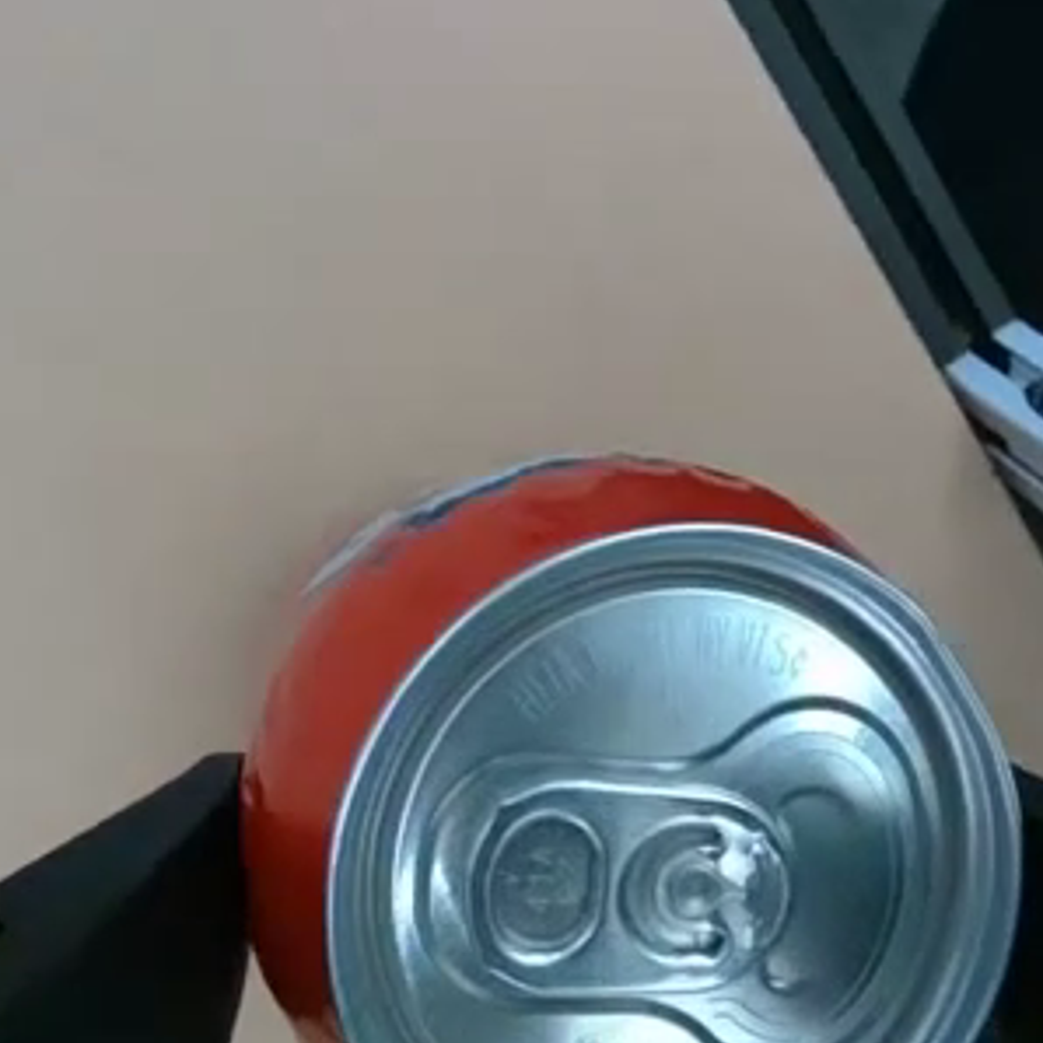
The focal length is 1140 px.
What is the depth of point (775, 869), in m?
0.09
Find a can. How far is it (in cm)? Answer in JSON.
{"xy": [635, 799], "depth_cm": 8.5}
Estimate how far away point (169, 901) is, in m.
0.08
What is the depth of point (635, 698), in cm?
8.5
